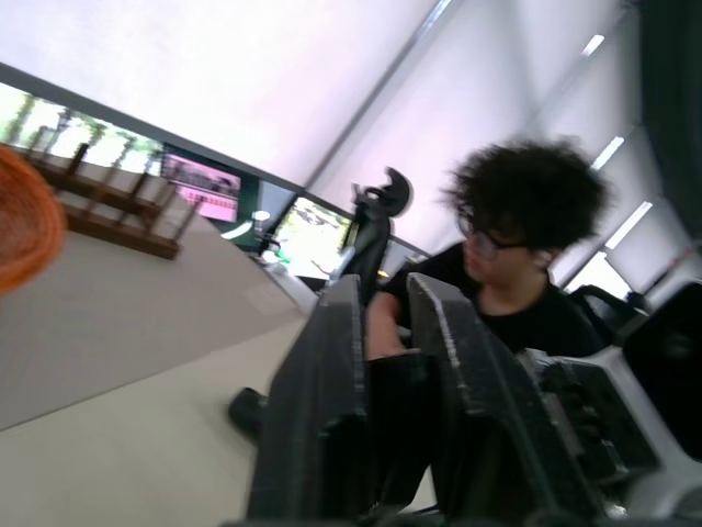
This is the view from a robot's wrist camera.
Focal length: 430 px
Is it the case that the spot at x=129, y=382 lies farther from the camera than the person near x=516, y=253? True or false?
False.
